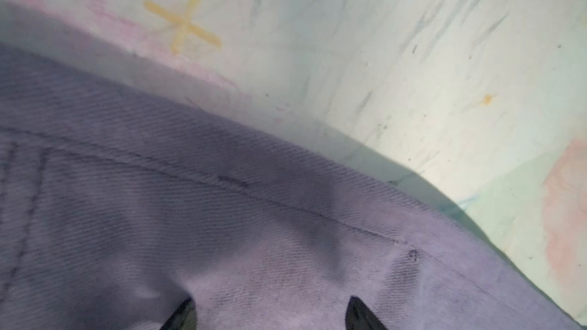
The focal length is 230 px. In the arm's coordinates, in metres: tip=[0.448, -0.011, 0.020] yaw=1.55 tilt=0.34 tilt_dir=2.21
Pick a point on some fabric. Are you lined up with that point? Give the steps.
Fabric: at (127, 204)
Going straight down, the gripper lands at: (266, 290)
Offset right in the picture: about -0.049 m
Offset up in the picture: about 0.042 m
Picture right, in the arm's axes = (cos(yaw), sin(yaw)) = (cos(1.55), sin(1.55)) = (0.021, 1.000)
Picture up, in the arm's axes = (-sin(yaw), cos(yaw)) = (-1.000, 0.021)
Move = offset right * picture right + offset up * picture up = -0.049 * (0.021, 1.000) + 0.042 * (-1.000, 0.021) = (-0.043, -0.048) m
Target = tip + move = (0.448, -0.011) + (-0.043, -0.048) = (0.405, -0.059) m
Distance to move = sqrt((-0.043)^2 + (-0.048)^2) = 0.064 m
Lined up (within 0.02 m)? 0.064 >= 0.02, so no
